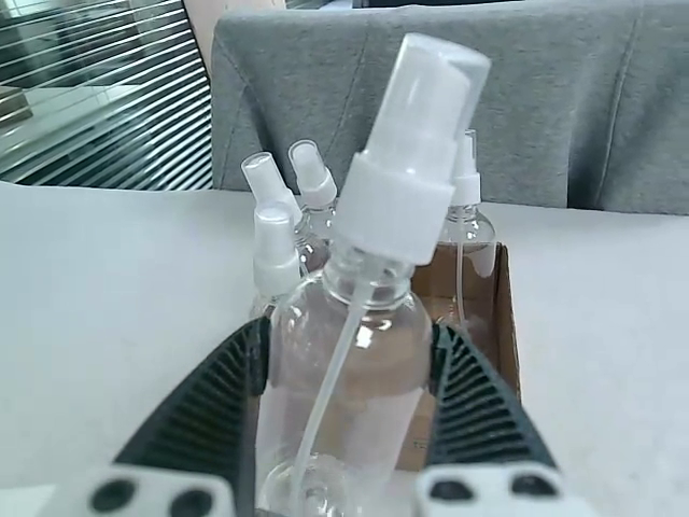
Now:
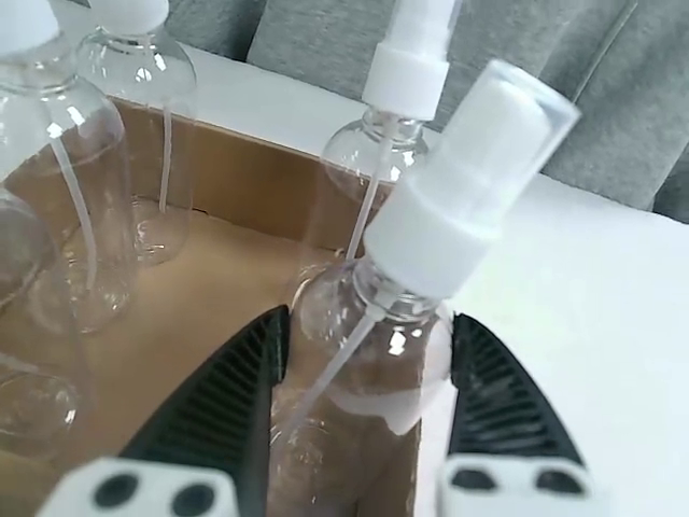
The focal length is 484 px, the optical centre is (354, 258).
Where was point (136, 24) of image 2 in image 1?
[324, 200]
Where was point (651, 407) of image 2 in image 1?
out of view
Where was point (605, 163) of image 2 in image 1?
[649, 190]
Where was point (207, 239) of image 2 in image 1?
hidden
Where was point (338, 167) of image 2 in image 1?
[438, 241]
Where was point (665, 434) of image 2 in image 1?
out of view
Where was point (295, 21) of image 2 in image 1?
hidden
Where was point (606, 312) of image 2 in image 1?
[675, 299]
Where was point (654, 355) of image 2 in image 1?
out of view
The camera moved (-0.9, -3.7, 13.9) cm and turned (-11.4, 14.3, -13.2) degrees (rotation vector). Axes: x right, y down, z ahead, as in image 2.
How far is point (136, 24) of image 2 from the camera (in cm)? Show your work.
Match in image 1: (324, 200)
Lens distortion: small
With the camera's turn undone = (324, 200) rotated by (11.4, -14.3, 13.2) degrees = (222, 73)
Parallax in x = 222 - 136 = 86 px
Pixels from centre = 222 - 354 = -132 px
Depth = (focal length * move right - pixels from centre * move ahead) / parallax = (484 * (-0.9) - (-132) * 13.9) / 86 = (-435.6 - (-1834.8)) / 86 = 1399.2 / 86 = 16.3 cm
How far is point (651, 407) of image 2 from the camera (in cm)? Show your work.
Match in image 1: out of view, so can't triangulate
Estimated depth ~ 26.1 cm
